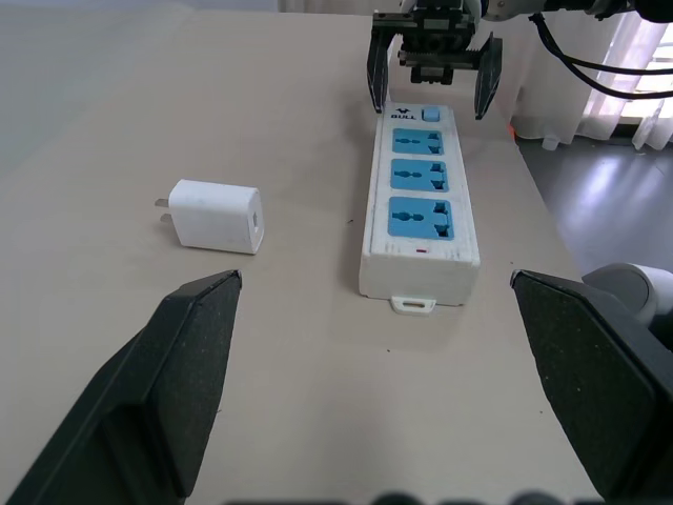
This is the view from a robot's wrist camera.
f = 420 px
Input: Is it false that the power strip is closer to the camera than the blue switch?
Output: No
Input: Suppose someone insists the blue switch is not farther from the camera than the power strip. Are they wrong or right?
Output: Wrong
Input: Where should a text box go to avoid covering the white charger, left or right?
Output: Right
Input: If the white charger rolls and bumps the power strip, does the power strip get pushed left or right as the camera sees it?
Output: Right
Input: If the image is covered over from the bottom upward, is the blue switch hidden before the white charger?
Output: No
